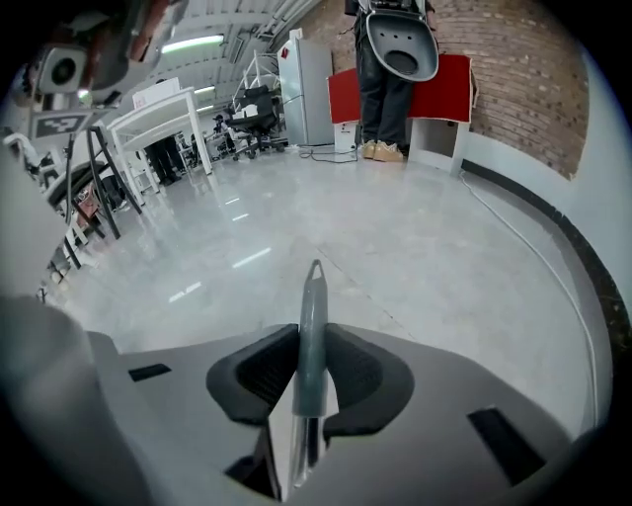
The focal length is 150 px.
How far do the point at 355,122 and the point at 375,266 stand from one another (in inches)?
57.29

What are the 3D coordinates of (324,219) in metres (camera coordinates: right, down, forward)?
(0.025, -0.053, 0.302)

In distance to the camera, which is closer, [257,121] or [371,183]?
[371,183]

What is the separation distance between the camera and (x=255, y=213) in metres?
0.353

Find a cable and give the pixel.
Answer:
(533, 248)

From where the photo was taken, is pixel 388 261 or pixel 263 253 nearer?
pixel 388 261

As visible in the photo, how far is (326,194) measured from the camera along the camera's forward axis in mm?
409

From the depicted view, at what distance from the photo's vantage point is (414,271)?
0.596 feet

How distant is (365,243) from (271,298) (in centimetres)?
16.7

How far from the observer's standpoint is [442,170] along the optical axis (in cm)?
71.3

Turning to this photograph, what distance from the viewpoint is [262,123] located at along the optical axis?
1303mm

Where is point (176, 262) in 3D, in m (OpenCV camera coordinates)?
(-0.277, 0.034, 0.240)

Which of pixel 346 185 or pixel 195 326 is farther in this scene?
pixel 346 185

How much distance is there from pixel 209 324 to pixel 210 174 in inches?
54.23

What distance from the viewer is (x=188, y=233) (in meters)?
0.321

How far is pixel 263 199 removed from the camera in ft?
1.396

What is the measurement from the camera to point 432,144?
927 mm
